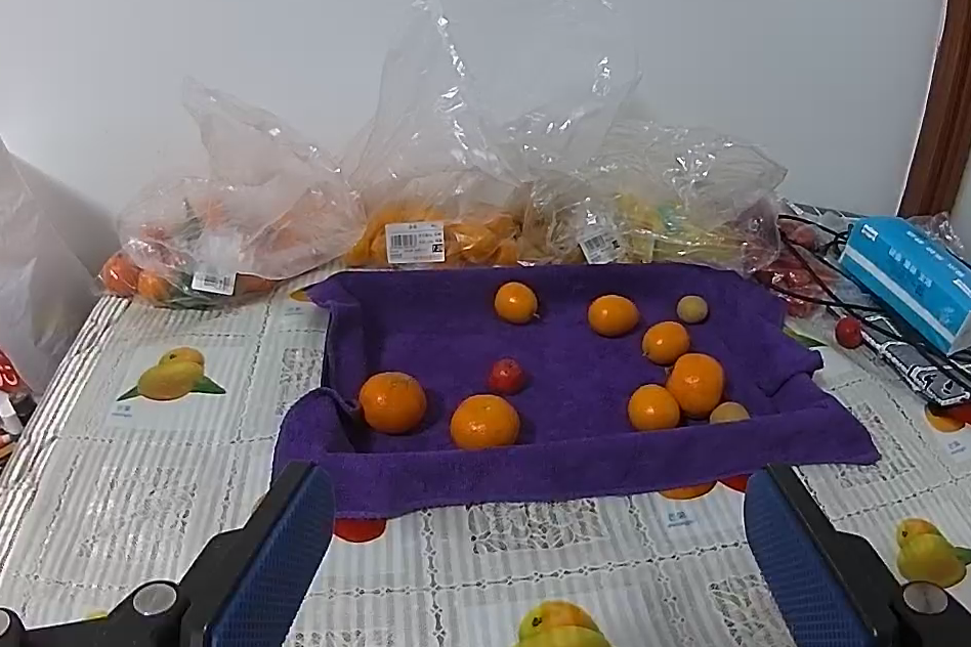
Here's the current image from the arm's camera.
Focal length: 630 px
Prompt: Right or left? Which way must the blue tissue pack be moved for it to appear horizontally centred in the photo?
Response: left

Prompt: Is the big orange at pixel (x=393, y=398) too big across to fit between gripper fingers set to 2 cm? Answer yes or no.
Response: Yes.

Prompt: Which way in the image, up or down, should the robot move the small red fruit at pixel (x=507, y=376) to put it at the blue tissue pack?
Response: up

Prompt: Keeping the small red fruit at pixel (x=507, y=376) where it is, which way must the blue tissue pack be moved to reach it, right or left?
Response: left

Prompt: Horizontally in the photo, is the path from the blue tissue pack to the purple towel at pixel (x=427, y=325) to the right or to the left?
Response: left

